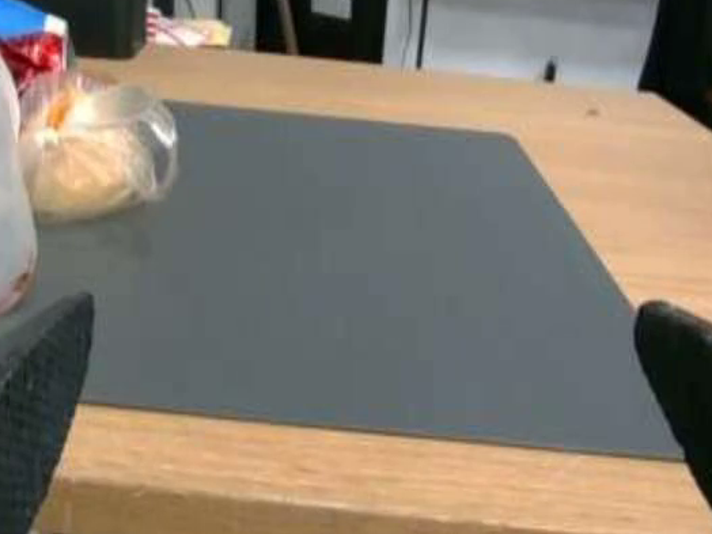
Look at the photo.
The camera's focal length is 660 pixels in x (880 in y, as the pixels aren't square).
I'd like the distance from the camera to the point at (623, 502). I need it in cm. 25 centimeters
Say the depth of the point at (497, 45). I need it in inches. 118 inches
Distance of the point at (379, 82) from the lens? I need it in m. 0.78 meters
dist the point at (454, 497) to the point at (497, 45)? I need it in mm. 2938 millimeters
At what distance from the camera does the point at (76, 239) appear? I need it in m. 0.38 meters
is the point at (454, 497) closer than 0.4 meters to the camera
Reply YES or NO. YES
